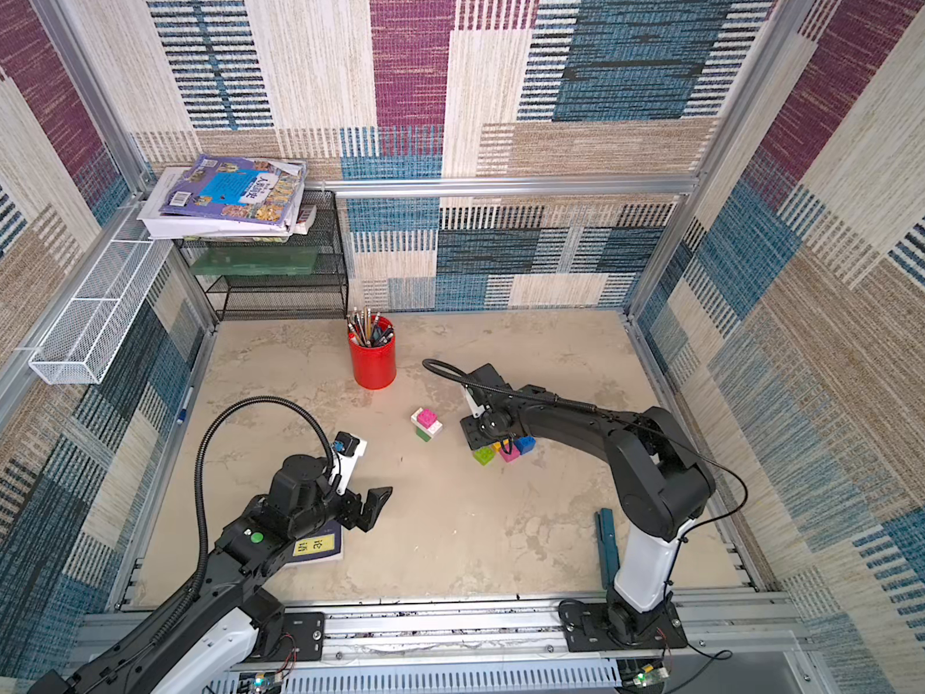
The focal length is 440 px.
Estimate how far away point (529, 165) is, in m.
0.95
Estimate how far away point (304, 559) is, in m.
0.83
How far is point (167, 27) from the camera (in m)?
0.74
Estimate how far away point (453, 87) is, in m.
0.82
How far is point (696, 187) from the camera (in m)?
0.96
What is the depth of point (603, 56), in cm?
78.4
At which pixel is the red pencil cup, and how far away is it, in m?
(373, 368), 1.039 m
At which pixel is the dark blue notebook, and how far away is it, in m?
(324, 543), 0.831 m
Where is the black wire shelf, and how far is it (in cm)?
(305, 238), 85.7 cm
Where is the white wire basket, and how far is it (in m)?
(83, 343), 0.720 m
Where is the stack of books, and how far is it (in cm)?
(217, 197), 81.3 cm
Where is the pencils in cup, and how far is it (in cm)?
(364, 328), 102.2 cm
